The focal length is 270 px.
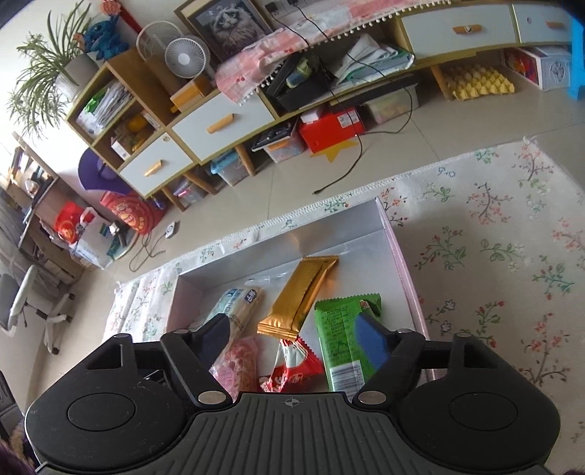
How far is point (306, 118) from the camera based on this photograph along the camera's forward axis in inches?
35.83

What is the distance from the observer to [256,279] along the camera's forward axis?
12.12 inches

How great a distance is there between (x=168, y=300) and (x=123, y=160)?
1.03 metres

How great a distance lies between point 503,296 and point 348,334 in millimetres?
133

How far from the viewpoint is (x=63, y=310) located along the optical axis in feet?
5.22

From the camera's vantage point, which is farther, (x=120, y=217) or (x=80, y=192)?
(x=80, y=192)

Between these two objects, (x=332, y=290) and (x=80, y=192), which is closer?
(x=332, y=290)

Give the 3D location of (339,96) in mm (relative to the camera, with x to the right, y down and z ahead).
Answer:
(157, -527, 810)

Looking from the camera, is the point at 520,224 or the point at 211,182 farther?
the point at 211,182

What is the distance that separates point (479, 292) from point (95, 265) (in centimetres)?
221.9

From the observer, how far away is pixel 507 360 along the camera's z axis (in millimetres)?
143

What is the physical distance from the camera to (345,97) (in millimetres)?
810

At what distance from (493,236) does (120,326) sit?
559mm

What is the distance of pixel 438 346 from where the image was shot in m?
0.08

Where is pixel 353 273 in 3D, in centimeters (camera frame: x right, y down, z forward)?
(5.8, 2.0, 25.5)

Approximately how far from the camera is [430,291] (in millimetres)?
208

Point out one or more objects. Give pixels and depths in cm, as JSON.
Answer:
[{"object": "gold wrapper", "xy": [300, 296], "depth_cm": 23.6}, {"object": "green packet", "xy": [340, 344], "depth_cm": 17.8}, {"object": "small fan", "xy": [187, 57], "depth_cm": 77.1}, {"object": "low cabinet", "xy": [219, 124], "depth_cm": 89.1}, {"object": "red-and-white packet", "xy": [293, 365], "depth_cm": 19.3}, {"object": "bun", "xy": [241, 305], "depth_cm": 26.6}]

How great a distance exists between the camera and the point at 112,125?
0.86m
